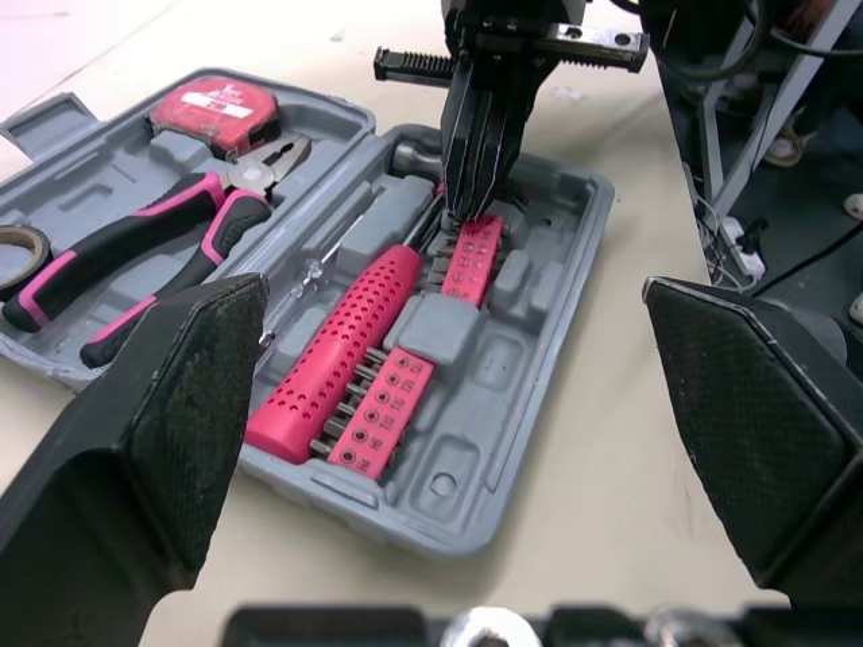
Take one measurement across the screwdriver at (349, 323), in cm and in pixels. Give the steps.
Real size: about 2.0 cm
Edges: (332, 312), (379, 342)
Size in the image = sqrt((379 - 332)^2 + (342 - 312)^2) = 56 px
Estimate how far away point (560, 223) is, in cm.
24.8
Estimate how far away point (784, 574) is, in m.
0.07
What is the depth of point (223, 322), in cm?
7.7
